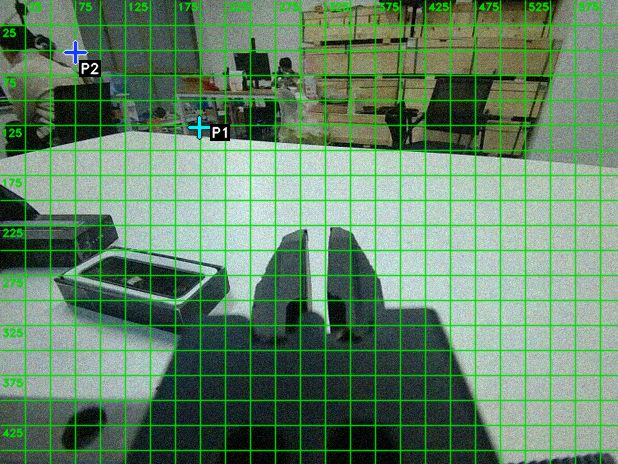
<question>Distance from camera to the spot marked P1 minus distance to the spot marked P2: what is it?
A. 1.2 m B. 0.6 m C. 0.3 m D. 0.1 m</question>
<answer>A</answer>
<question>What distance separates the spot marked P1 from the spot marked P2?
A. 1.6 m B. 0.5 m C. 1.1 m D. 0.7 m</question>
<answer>A</answer>
